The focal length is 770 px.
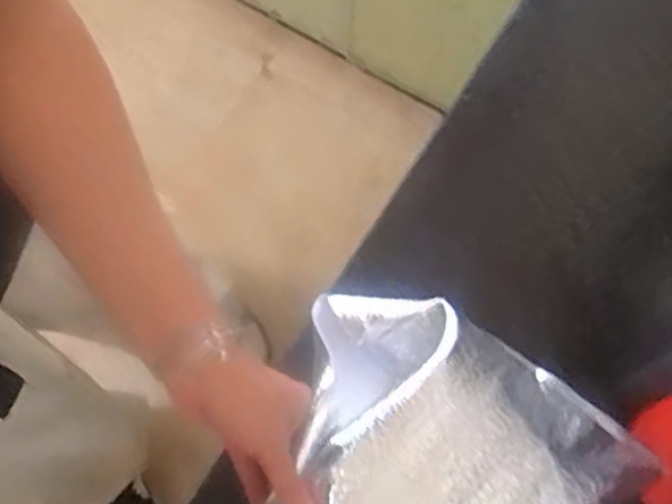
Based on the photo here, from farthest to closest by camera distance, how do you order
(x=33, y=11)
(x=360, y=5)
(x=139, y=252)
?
(x=360, y=5)
(x=139, y=252)
(x=33, y=11)

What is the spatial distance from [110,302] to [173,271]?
4.0cm

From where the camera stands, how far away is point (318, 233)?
140.2 centimetres

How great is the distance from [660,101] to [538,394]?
28.2 cm

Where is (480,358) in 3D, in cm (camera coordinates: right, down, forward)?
(9.3, 6.9, 49.5)

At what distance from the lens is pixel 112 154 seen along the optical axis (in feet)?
1.355

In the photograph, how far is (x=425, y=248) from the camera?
0.587 meters

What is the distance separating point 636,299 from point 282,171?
0.959m

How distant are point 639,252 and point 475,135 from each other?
15.3 cm

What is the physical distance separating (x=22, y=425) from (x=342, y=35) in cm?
94.2

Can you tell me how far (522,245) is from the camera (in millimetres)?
596

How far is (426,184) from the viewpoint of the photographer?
0.608 m

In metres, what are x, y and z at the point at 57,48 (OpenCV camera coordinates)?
(-0.139, -0.101, 0.391)

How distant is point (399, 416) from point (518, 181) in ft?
0.773

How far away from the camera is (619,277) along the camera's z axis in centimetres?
57.8

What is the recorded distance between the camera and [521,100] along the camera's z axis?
0.636m

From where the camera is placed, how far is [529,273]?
0.586m

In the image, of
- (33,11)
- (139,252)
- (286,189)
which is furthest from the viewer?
(286,189)

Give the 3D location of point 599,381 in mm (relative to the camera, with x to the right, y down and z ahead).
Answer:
(185, 92, 543)

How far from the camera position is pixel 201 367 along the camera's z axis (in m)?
0.435

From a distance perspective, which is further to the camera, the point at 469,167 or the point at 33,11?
the point at 469,167

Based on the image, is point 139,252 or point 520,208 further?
point 520,208

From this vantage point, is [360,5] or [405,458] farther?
[360,5]
